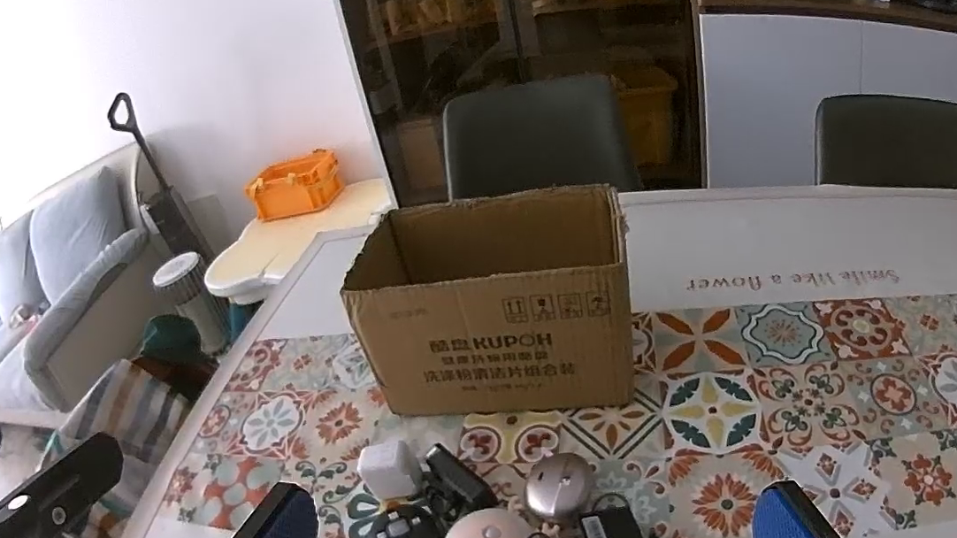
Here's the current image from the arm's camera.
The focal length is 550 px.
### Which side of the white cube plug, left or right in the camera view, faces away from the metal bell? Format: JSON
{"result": "left"}

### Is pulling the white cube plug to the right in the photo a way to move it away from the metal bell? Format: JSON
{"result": "no"}

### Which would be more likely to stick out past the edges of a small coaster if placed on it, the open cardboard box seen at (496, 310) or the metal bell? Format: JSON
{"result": "the open cardboard box"}

